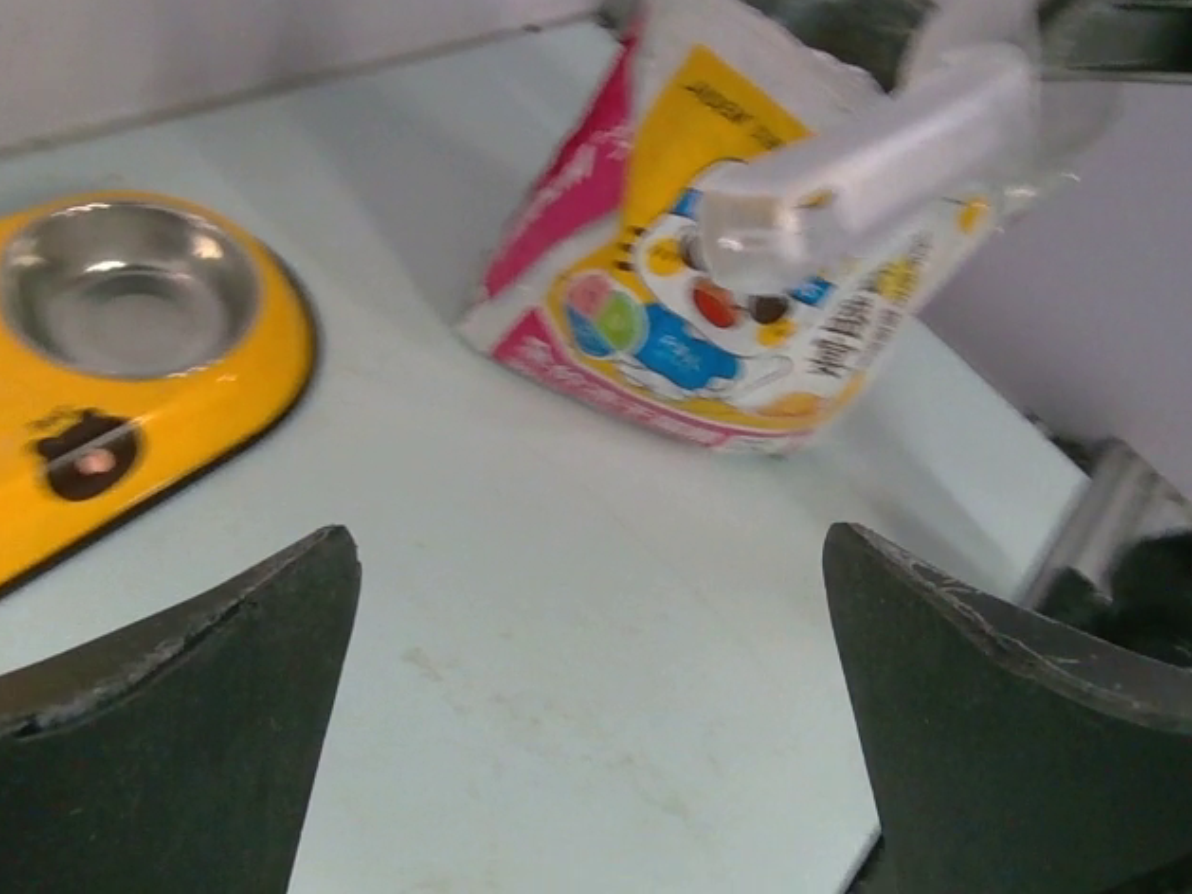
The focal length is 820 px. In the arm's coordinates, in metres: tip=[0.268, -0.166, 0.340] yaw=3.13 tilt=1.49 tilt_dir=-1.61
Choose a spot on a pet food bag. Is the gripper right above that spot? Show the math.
Pet food bag: at (732, 368)
Where the gripper would land: (374, 832)
Error right in the image ≈ 0.158 m
Error up in the image ≈ 0.238 m
Image right, in the arm's axes = (cos(yaw), sin(yaw)) = (cos(3.13), sin(3.13)) = (-1.000, 0.012)
Image up, in the arm's axes = (-sin(yaw), cos(yaw)) = (-0.012, -1.000)
Move = error right · image right + error up · image up = 0.158 · (-1.000, 0.012) + 0.238 · (-0.012, -1.000) = (-0.161, -0.236) m
Goal = tip + move = (0.268, -0.166) + (-0.161, -0.236) = (0.107, -0.402) m
Distance to move = √((-0.161)² + (-0.236)²) = 0.286 m
Lined up (within 0.02 m)? 0.286 ≥ 0.02, so no
